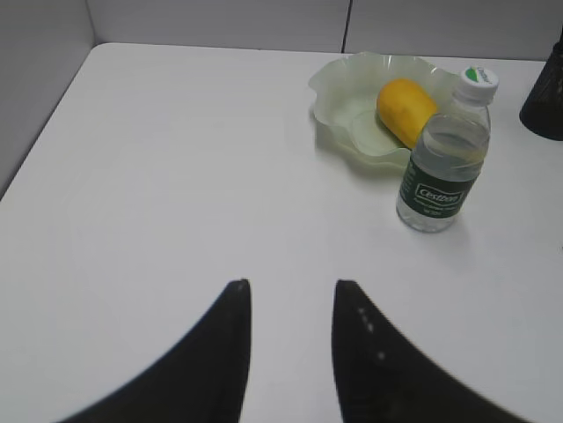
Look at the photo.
Is the white cap located at 478,84 or the bottle located at 442,171 the larger object in real life? Answer: the bottle
Is the bottle located at 442,171 down or up from the mango located at 405,107 as it appears in the image? Answer: down
Toward the mango located at 405,107: does the white cap located at 478,84 go closer to the camera or farther from the camera? Answer: farther
Determine whether the white cap located at 478,84 is down or up from the bottle located at 442,171 in the image. Answer: up
